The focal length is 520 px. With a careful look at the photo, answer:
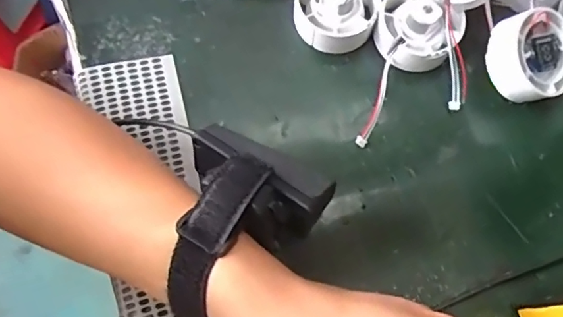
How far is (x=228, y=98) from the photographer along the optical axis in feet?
1.097

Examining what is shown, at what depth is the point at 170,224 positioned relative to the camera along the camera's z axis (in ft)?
0.767

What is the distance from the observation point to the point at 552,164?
0.310m

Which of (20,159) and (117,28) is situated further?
(117,28)

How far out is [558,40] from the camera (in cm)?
31.6

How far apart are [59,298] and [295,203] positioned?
0.973m

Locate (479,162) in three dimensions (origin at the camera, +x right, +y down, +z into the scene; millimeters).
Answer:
(122, 2, 314)

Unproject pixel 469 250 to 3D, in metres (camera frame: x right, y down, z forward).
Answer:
(0.111, 0.054, 0.299)

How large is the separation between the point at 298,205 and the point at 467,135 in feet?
0.456

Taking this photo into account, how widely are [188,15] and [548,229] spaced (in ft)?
0.876

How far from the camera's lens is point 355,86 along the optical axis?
0.334 m

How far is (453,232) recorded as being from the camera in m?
0.301

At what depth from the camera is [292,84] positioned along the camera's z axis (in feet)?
1.105

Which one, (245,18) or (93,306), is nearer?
(245,18)

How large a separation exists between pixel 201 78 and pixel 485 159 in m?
0.186

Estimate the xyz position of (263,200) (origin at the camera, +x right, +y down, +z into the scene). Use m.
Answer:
(-0.008, 0.019, 0.235)

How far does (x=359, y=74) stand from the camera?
33.8cm

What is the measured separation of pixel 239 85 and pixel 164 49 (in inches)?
2.16

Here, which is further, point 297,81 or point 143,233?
point 297,81

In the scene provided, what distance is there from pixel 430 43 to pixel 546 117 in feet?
0.292

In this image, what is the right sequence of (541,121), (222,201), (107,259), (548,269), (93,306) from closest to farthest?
(222,201)
(107,259)
(548,269)
(541,121)
(93,306)

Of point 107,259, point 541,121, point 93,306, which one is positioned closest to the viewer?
point 107,259

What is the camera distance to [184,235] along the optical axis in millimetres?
226
